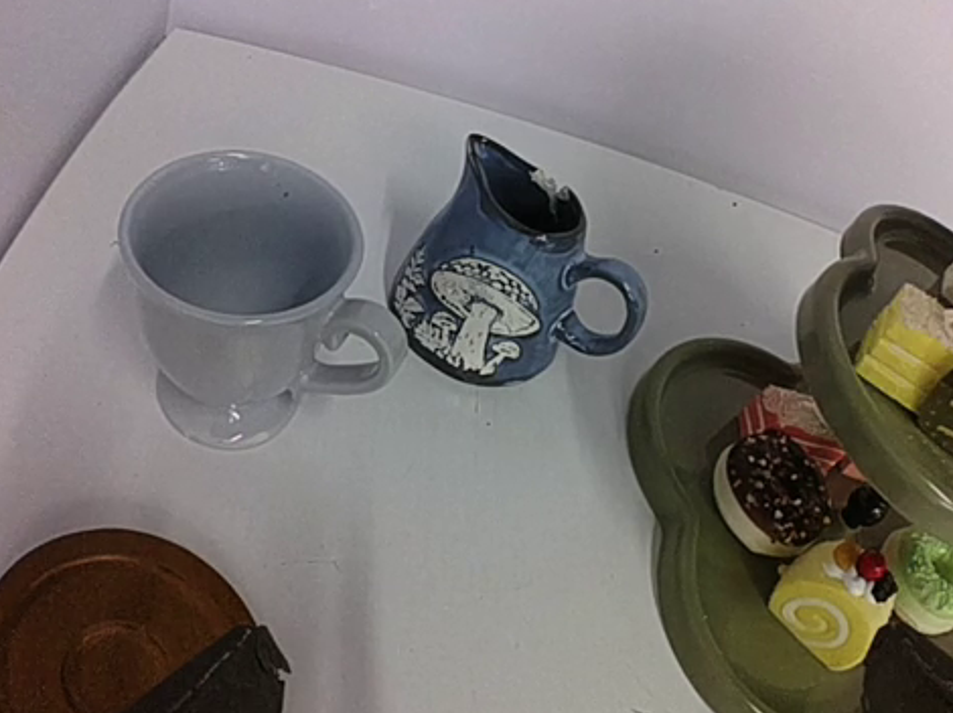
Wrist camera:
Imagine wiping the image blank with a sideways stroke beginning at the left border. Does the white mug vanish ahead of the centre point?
Yes
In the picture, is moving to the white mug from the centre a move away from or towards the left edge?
Towards
